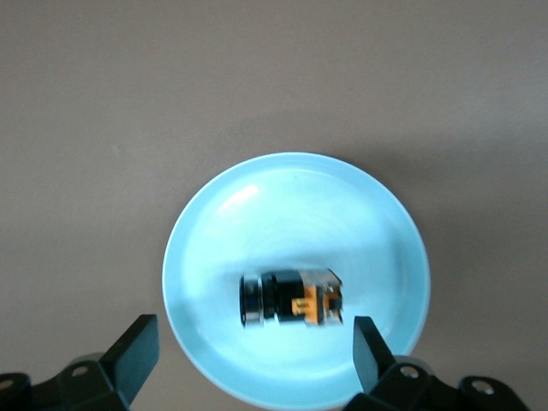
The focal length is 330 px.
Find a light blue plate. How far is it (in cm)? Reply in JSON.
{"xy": [286, 210], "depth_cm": 23.6}
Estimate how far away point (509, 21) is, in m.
0.224
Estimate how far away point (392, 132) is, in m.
0.235
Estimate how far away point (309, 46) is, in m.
0.232
